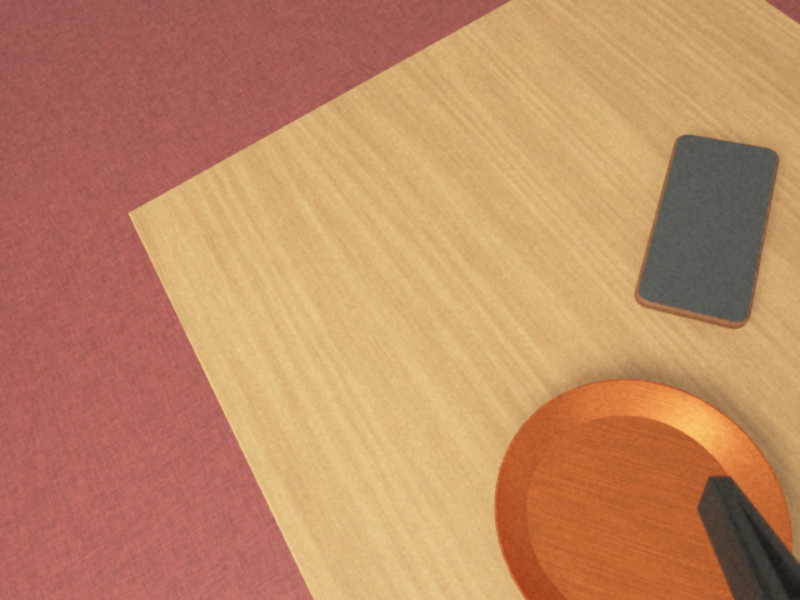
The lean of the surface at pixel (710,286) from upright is 90 degrees.
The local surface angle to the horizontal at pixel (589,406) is 38 degrees.
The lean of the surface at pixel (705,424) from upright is 51 degrees.
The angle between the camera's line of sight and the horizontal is 61 degrees.
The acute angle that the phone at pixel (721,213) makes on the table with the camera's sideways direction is 69 degrees.
